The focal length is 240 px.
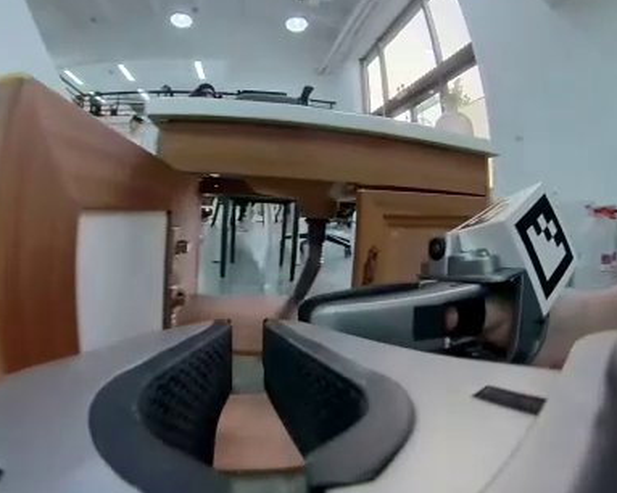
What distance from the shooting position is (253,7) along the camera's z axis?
3.831 meters

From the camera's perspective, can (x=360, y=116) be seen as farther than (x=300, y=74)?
No

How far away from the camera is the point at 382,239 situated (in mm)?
363

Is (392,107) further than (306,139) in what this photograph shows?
Yes

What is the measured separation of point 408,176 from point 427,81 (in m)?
4.386

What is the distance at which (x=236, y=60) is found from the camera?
5.503 metres

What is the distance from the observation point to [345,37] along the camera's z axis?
14.650 ft

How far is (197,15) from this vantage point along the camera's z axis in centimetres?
379.6

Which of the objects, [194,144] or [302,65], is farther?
[302,65]

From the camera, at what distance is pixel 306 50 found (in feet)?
17.878

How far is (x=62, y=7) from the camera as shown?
2.027 metres

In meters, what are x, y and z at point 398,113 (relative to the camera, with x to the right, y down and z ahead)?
(1.862, -2.466, 4.309)

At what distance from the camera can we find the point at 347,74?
213.47 inches

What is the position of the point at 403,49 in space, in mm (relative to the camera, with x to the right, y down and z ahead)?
(2088, -3659, 3815)

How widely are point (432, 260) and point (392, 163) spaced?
7.68 inches

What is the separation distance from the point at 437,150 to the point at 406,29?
5.382m

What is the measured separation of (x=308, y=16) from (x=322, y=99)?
2.306 m

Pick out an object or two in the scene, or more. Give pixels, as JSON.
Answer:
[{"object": "door", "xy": [47, 219]}]
